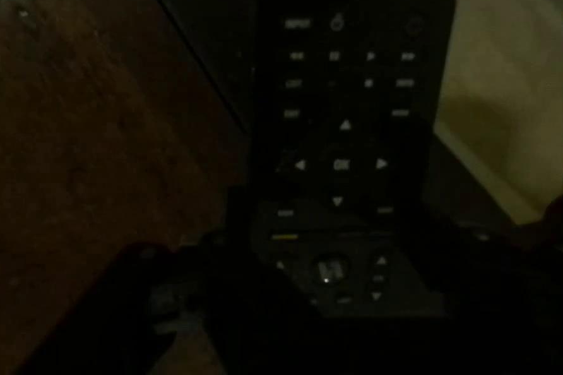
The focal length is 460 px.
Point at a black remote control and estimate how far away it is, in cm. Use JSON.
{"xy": [351, 47], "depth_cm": 14.2}
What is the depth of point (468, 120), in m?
0.29
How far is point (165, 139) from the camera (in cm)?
29.5
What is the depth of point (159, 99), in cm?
28.8
